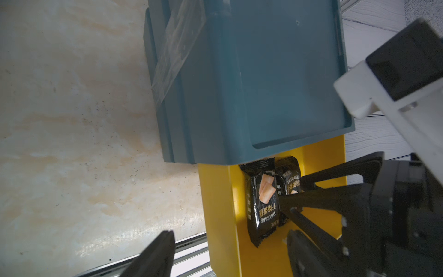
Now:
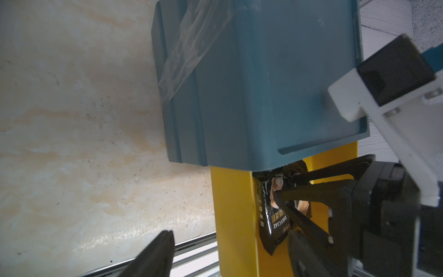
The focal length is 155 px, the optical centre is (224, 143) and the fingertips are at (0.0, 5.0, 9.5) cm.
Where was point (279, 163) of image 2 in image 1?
[254, 157]
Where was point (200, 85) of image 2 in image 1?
[184, 87]
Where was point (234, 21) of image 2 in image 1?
[207, 26]
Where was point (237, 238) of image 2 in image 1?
[223, 232]
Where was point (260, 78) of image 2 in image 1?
[232, 78]
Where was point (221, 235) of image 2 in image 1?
[210, 231]
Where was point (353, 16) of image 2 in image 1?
[334, 15]
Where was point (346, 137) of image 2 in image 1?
[329, 132]
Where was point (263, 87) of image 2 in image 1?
[236, 86]
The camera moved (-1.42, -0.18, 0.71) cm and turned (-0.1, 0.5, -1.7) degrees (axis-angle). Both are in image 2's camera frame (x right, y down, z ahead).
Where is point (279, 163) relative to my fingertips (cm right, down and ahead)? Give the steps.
Same point in image 1: (254, 157)
Lens distortion: small
Without the rotation = (254, 157) rotated by (0.1, -0.5, 1.7) degrees = (252, 158)
Parallax in x = 252 − 279 = -27 px
Pixels from centre = 252 − 224 = 28 px
Depth = (focal length × move right − pixels from centre × move ahead) ÷ parallax = (155 × (-1.42) − 28 × 0.71) ÷ (-27) = (-220.1 − 19.88) ÷ (-27) = -239.98 ÷ (-27) = 8.9 cm
Right of the camera = (x − centre x) × depth ÷ focal length = (279 − 224) × 8.9 ÷ 155 = 3.2 cm
Down from the camera = (y − centre y) × depth ÷ focal length = (163 − 143) × 8.9 ÷ 155 = 1.1 cm
From the fingertips = (right, down, depth) − fingertips = (3.2, 1.1, 8.9) − (0.0, 5.0, 9.5) = (3.2, -3.9, -0.6) cm
Between the fingers? no
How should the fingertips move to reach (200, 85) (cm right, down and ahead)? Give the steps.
Same point in image 1: (184, 87)
Lens distortion: small
Without the rotation = (184, 87) rotated by (0.1, -0.5, 1.7) degrees = (184, 85)
Parallax in x = 184 − 200 = -16 px
Pixels from centre = 184 − 224 = -40 px
Depth = (focal length × move right − pixels from centre × move ahead) ÷ parallax = (155 × (-1.42) − (-40) × 0.71) ÷ (-16) = (-220.1 − (-28.4)) ÷ (-16) = -191.7 ÷ (-16) = 12.0 cm
Right of the camera ≈ -1.9 cm
Down from the camera ≈ -4.2 cm
From the fingertips = (right, down, depth) − fingertips = (-1.9, -4.2, 12.0) − (0.0, 5.0, 9.5) = (-1.9, -9.2, 2.5) cm
Between the fingers? no
